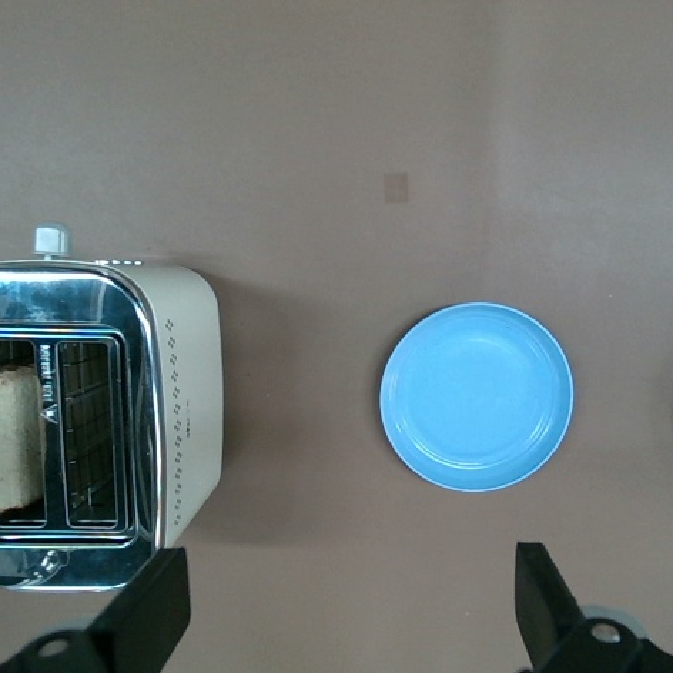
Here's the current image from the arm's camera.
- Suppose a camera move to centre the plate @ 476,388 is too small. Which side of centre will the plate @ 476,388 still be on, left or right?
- right
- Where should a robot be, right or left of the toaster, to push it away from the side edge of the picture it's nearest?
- left
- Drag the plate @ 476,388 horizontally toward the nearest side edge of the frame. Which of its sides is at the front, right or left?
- right
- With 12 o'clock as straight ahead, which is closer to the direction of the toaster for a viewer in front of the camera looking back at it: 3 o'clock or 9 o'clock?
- 3 o'clock
